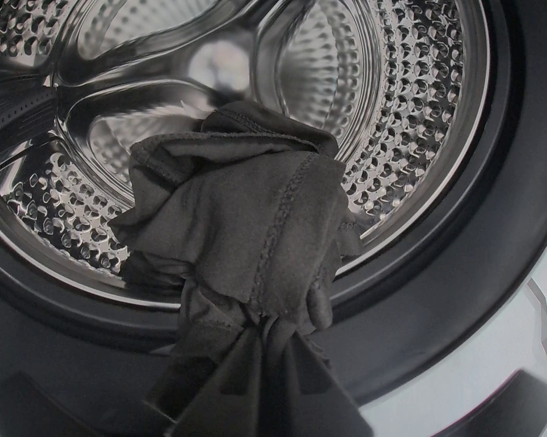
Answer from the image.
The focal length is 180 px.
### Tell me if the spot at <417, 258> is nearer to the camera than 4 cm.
No.

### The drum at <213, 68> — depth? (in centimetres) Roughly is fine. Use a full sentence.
From the lens, the drum at <213, 68> is about 17 cm away.

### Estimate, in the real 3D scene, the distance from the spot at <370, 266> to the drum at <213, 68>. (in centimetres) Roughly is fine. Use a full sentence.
The distance of the spot at <370, 266> from the drum at <213, 68> is about 25 cm.

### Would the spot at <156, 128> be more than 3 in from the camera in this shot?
Yes.

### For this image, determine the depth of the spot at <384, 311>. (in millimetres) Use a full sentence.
In this image, the depth of the spot at <384, 311> is roughly 85 mm.

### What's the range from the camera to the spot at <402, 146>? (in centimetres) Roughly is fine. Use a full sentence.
The range from the camera to the spot at <402, 146> is 21 cm.

